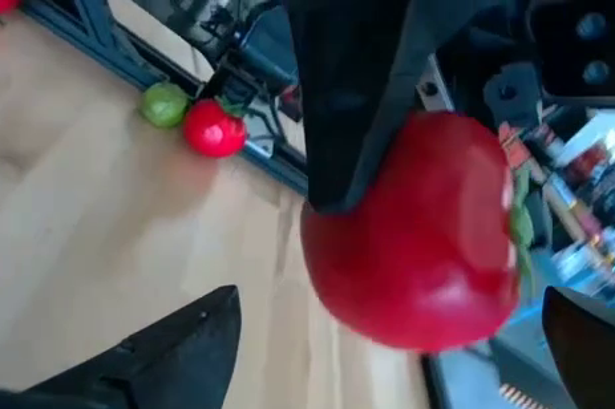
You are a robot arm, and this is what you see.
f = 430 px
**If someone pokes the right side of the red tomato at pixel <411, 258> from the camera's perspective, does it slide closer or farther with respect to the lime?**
closer

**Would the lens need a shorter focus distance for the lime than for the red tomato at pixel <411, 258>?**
no

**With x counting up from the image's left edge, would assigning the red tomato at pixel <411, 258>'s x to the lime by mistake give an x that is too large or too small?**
too large

